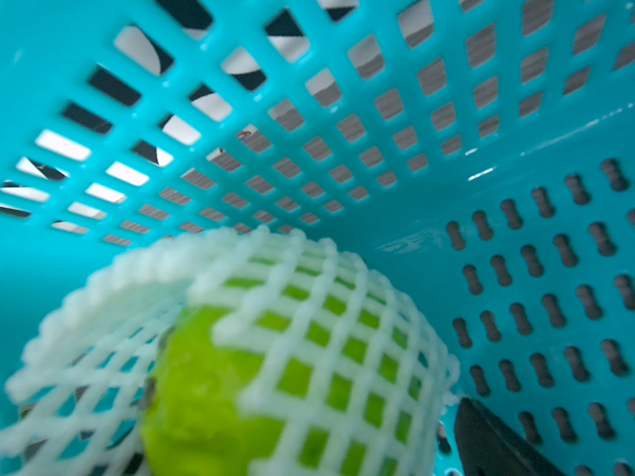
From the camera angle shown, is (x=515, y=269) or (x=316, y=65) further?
(x=515, y=269)

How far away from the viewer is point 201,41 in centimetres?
5.6

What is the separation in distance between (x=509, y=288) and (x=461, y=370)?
3.1 cm

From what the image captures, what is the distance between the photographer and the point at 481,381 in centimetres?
9.7

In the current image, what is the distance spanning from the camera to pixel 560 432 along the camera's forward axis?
0.280 feet

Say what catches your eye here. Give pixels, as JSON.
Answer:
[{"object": "foam net", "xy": [327, 309]}]

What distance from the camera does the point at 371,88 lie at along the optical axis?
6.7 centimetres

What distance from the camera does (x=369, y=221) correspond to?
110mm

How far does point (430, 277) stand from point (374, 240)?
25 millimetres

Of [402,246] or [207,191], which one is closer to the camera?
[207,191]

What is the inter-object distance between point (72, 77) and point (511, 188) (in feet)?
0.38

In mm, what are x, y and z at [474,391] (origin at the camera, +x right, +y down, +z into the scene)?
(54, 49, 97)

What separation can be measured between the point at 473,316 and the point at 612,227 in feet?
0.15

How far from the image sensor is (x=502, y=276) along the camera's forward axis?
0.315ft

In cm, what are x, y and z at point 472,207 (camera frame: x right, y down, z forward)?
(5.4, -1.0, 10.1)

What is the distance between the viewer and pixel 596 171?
0.09 metres

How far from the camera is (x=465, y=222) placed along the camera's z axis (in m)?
0.10
